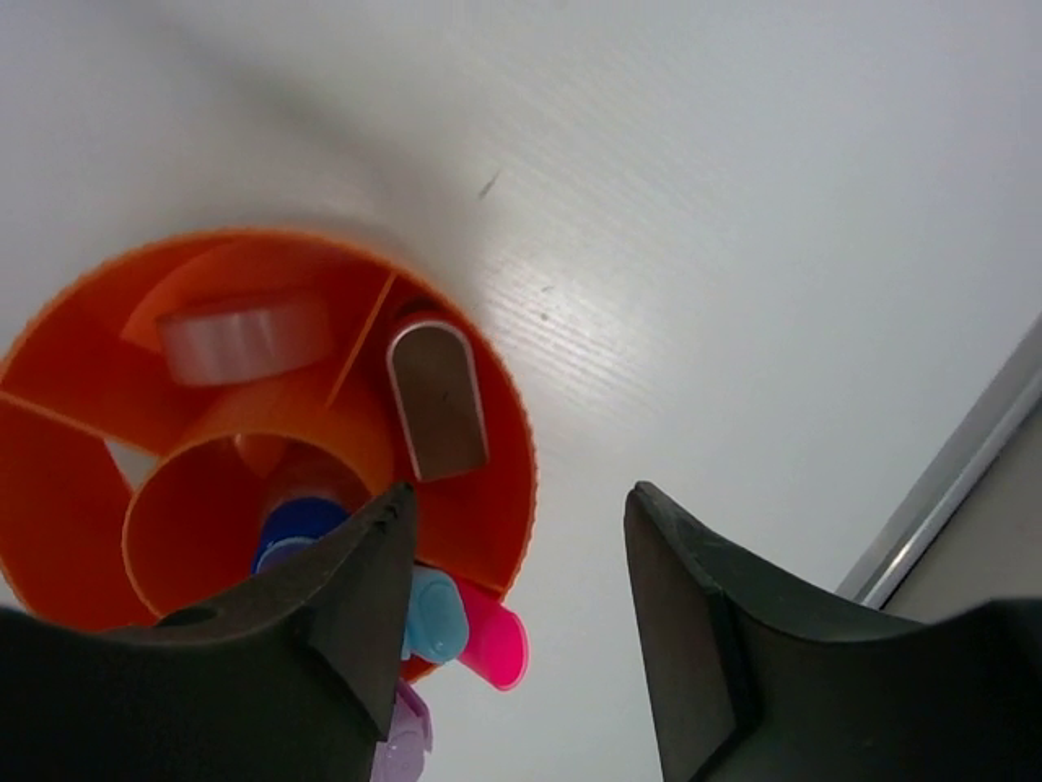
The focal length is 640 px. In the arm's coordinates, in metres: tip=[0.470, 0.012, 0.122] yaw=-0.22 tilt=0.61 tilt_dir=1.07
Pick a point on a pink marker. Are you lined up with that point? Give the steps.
Pink marker: pixel (497, 647)
Where the gripper would land if lowered straight down: (490, 431)
Error right in the picture ≈ -0.005 m
Error up in the picture ≈ -0.046 m
Picture right, in the arm's axes = (cos(yaw), sin(yaw)) = (cos(-0.22), sin(-0.22)) = (0.976, -0.218)
Picture up, in the arm's axes = (-sin(yaw), cos(yaw)) = (0.218, 0.976)
Move = error right * picture right + error up * picture up = -0.005 * (0.976, -0.218) + (-0.046) * (0.218, 0.976) = (-0.015, -0.044) m
Target = tip + move = (0.470, 0.012) + (-0.015, -0.044) = (0.455, -0.032) m
Distance to move = sqrt((-0.015)^2 + (-0.044)^2) = 0.046 m
Lined up (within 0.02 m)? 0.046 >= 0.02, so no
